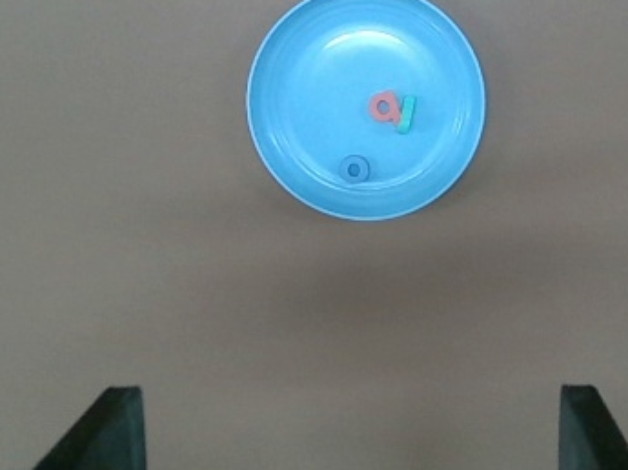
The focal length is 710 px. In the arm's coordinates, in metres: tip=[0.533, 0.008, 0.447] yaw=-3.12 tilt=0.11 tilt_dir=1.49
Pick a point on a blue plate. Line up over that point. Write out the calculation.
Blue plate: pixel (366, 90)
Where the gripper would land: (391, 105)
Error right in the picture ≈ -0.021 m
Error up in the picture ≈ 0.013 m
Picture right, in the arm's axes = (cos(yaw), sin(yaw)) = (cos(-3.12), sin(-3.12)) = (-1.000, -0.022)
Picture up, in the arm's axes = (-sin(yaw), cos(yaw)) = (0.022, -1.000)
Move = error right · picture right + error up · picture up = -0.021 · (-1.000, -0.022) + 0.013 · (0.022, -1.000) = (0.021, -0.013) m
New position = tip + move = (0.533, 0.008) + (0.021, -0.013) = (0.554, -0.005) m
Length of the move = √(0.021² + (-0.013)²) = 0.025 m
Lined up already (within 0.02 m)? 0.025 ≥ 0.02, so no
